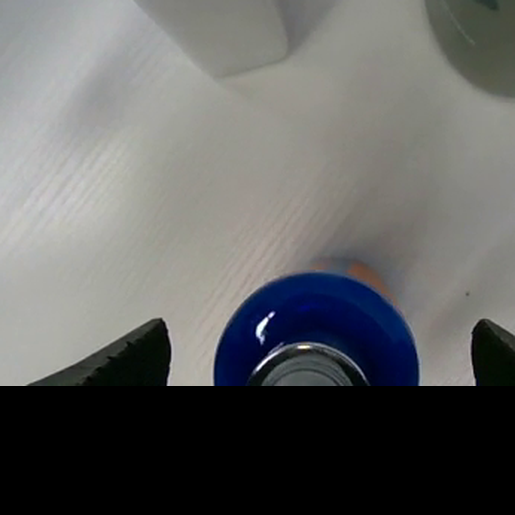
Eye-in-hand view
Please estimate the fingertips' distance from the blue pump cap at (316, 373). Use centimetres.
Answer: 2.4
